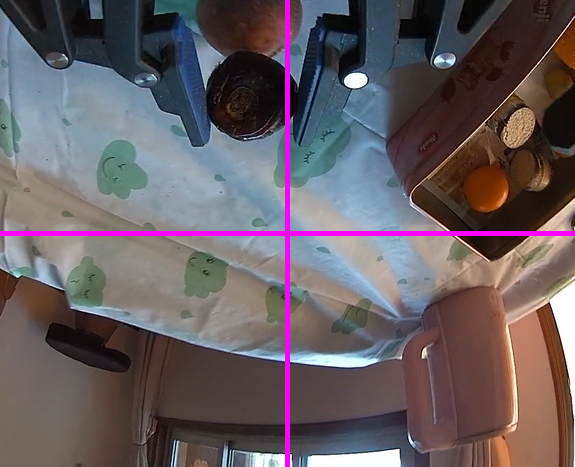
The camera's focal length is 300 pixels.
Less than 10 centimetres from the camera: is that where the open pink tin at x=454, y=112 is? no
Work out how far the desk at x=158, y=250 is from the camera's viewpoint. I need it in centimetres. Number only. 27.0
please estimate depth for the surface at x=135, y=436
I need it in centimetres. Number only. 156.9
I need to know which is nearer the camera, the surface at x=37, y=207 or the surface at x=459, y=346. surface at x=37, y=207
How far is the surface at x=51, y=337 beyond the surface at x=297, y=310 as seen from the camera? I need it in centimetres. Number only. 99.3
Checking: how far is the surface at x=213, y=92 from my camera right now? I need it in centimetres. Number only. 10.2
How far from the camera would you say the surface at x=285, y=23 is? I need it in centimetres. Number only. 10.2
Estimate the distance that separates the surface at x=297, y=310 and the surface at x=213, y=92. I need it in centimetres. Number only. 27.9
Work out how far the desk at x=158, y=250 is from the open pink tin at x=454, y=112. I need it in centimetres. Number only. 26.7
